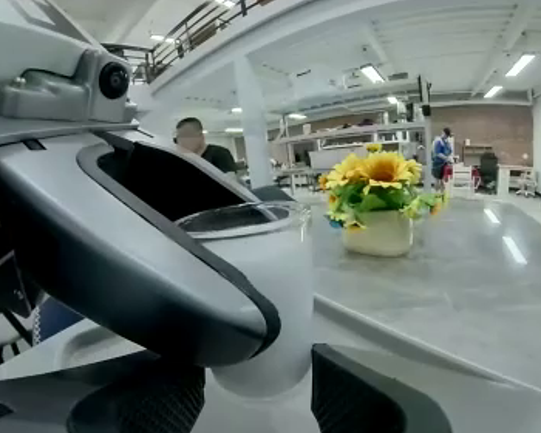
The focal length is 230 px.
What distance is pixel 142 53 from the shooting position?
414.5 cm

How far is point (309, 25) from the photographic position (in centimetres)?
226.6

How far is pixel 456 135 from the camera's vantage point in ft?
16.463

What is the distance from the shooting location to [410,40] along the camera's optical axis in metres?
2.710

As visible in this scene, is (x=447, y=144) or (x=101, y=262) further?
(x=447, y=144)

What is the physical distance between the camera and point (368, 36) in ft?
8.716

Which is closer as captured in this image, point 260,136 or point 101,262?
point 101,262

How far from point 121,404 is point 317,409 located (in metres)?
0.061

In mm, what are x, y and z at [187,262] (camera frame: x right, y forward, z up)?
(-27, 72, -15)

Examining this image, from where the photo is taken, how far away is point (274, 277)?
0.062 m

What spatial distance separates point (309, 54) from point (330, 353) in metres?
4.049

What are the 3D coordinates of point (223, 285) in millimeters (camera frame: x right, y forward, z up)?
(-15, 74, -23)

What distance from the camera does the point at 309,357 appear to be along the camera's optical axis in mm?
71

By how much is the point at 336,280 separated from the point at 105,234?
1.056 feet

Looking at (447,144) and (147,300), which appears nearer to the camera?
(147,300)

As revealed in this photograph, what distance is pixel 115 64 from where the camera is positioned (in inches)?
4.26

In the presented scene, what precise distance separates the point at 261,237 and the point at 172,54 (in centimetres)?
535.1

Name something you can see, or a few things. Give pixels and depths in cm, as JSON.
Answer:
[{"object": "cup", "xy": [263, 286], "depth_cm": 6.1}]
